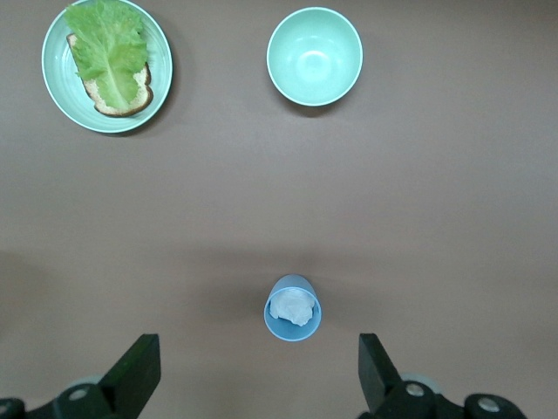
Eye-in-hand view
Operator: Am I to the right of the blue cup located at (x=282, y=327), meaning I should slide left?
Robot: No
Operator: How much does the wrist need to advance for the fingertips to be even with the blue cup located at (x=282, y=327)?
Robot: Around 32.7 cm forward.
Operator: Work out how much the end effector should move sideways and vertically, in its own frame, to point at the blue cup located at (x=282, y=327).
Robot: Move the gripper 1.0 cm right and 13.7 cm down.
